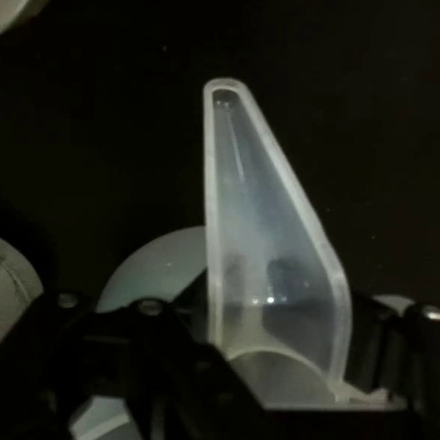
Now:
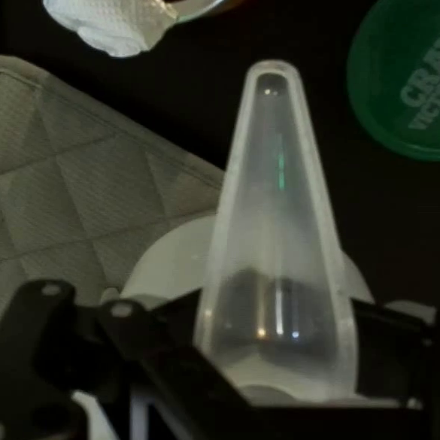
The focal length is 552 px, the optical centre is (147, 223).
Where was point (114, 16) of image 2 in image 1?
out of view
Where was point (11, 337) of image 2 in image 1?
on the gripper
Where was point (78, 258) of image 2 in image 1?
out of view
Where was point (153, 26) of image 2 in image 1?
out of view
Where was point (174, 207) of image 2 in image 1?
out of view
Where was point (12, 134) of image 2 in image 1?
out of view
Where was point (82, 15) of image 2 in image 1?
out of view
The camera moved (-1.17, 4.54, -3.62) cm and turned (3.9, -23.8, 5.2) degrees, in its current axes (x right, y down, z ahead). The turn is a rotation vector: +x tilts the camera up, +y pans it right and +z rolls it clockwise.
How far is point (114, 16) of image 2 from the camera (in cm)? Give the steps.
In image 1: out of view, so can't triangulate
Estimated depth ≈ 22.6 cm
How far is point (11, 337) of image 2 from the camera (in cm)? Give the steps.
In image 1: it moves with the camera, so can't triangulate
Estimated depth ≈ 11.1 cm
